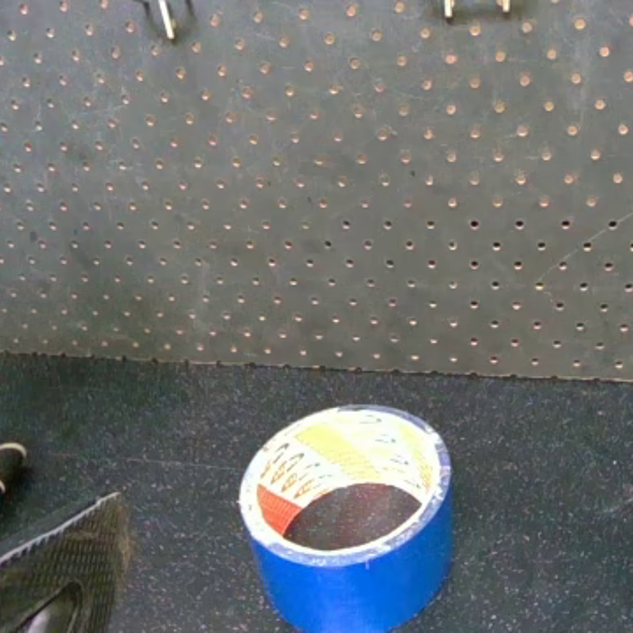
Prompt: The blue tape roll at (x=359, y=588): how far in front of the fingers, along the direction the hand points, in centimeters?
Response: 7.0 centimeters.

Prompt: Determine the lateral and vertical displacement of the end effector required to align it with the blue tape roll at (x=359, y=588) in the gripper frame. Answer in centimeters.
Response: To line the gripper up with the blue tape roll at (x=359, y=588) in its own frame, it should move 1.5 centimeters to the left and 11.8 centimeters down.

